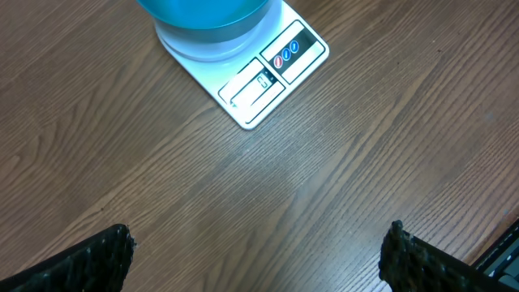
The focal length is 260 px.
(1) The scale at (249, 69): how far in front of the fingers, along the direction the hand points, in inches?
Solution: 10.6 inches
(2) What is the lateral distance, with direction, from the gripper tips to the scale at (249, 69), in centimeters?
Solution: 1.4 centimeters left
